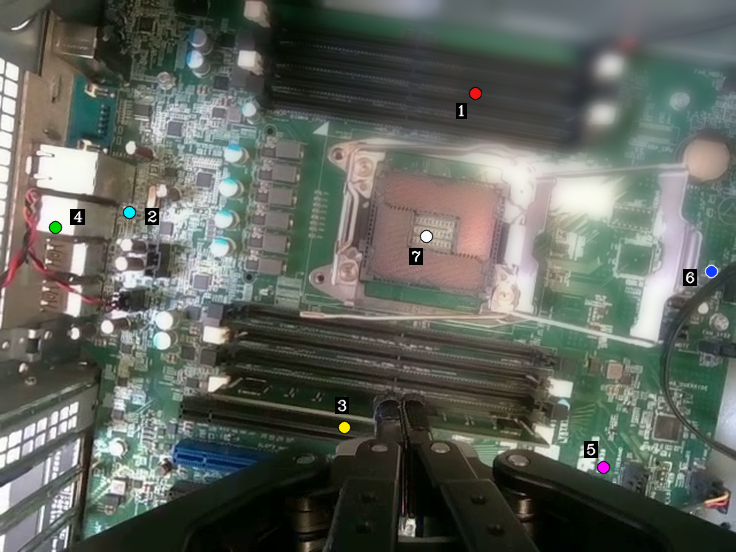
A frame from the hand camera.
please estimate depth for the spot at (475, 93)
About 19.7 cm.

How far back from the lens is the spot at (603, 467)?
About 20.6 cm.

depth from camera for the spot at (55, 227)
About 17.8 cm.

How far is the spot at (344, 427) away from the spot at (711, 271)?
About 17.8 cm.

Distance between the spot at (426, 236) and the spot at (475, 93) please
About 6.6 cm.

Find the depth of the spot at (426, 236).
About 20.2 cm.

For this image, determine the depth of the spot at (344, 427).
About 20.2 cm.

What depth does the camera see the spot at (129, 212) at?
About 20.5 cm.

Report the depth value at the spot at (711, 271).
About 20.0 cm.

